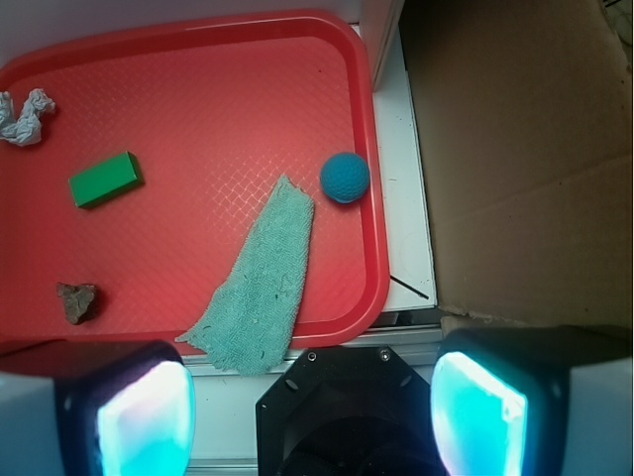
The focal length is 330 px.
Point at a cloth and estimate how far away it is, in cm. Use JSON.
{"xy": [263, 283], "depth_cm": 28.2}
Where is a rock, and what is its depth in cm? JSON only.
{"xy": [75, 300], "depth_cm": 27.3}
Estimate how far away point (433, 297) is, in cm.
29.0
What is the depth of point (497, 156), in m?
0.185
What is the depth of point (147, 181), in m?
0.304
